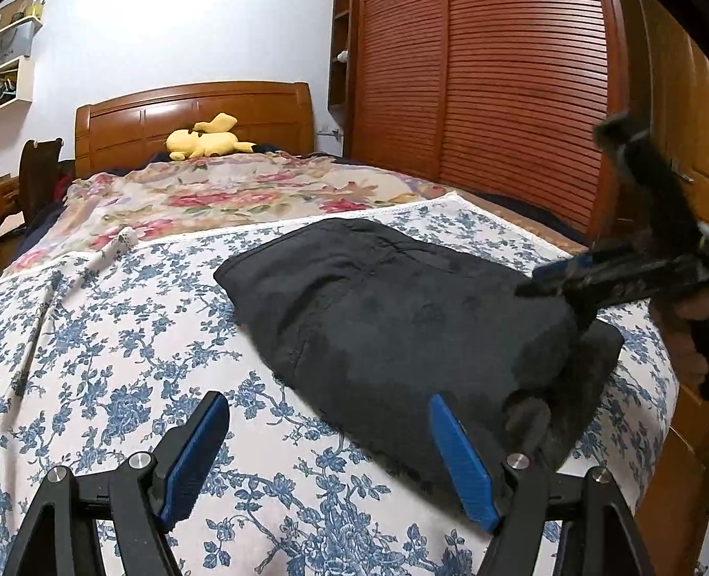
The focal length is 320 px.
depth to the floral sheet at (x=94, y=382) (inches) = 8.3
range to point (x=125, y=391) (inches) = 8.3
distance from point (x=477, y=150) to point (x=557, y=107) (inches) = 14.1
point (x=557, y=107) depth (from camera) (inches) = 26.6
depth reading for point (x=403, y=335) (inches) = 8.2
